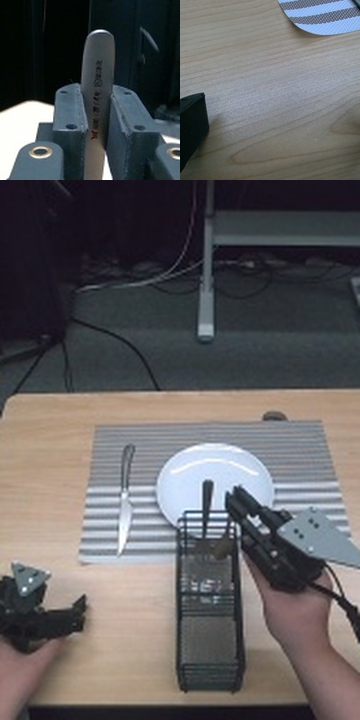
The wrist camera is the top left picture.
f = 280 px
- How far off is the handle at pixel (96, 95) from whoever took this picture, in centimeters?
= 10.6
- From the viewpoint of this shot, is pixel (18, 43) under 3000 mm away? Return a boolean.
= true
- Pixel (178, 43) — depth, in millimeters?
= 2031
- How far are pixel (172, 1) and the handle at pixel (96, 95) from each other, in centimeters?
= 198.5
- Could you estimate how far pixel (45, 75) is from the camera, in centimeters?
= 160.4
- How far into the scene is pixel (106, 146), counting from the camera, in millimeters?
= 112
